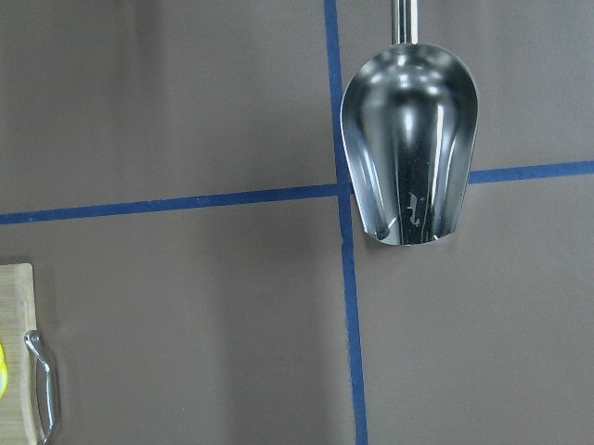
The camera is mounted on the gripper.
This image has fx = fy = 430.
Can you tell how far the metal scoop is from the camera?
about 0.317 meters

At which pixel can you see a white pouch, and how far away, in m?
not visible

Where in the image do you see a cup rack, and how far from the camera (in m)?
no cup rack in this image

